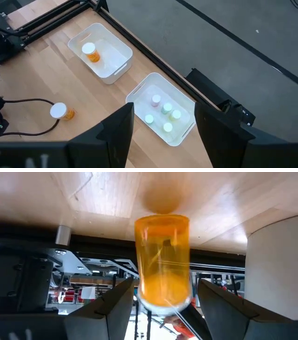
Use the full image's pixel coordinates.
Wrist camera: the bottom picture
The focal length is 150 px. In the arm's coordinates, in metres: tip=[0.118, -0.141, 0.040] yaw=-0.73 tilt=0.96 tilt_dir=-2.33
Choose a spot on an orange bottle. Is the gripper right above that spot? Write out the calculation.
Orange bottle: pixel (162, 261)
Where the gripper would land: (164, 278)
Error right in the image ≈ -0.002 m
Error up in the image ≈ 0.002 m
Image right, in the arm's axes = (cos(yaw), sin(yaw)) = (cos(-0.73), sin(-0.73)) = (0.745, -0.667)
Image up, in the arm's axes = (-sin(yaw), cos(yaw)) = (0.667, 0.745)
Move = error right * image right + error up * image up = -0.002 * (0.745, -0.667) + 0.002 * (0.667, 0.745) = (0.000, 0.003) m
Goal = tip + move = (0.118, -0.141) + (0.000, 0.003) = (0.118, -0.138) m
Distance to move = sqrt(0.000^2 + 0.003^2) = 0.003 m
Lined up (within 0.02 m)? 0.003 < 0.02, so yes
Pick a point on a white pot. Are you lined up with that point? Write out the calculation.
White pot: pixel (275, 274)
Where the gripper would land: (164, 278)
Error right in the image ≈ 0.095 m
Error up in the image ≈ -0.017 m, ignoring height (the point only appears above the landing spot because of the viewpoint)
Image right, in the arm's axes = (cos(yaw), sin(yaw)) = (cos(-0.73), sin(-0.73)) = (0.745, -0.667)
Image up, in the arm's axes = (-sin(yaw), cos(yaw)) = (0.667, 0.745)
Move = error right * image right + error up * image up = 0.095 * (0.745, -0.667) + (-0.017) * (0.667, 0.745) = (0.059, -0.076) m
Goal = tip + move = (0.118, -0.141) + (0.059, -0.076) = (0.177, -0.217) m
Distance to move = sqrt(0.059^2 + (-0.076)^2) = 0.096 m
Lined up (within 0.02 m)? 0.096 >= 0.02, so no
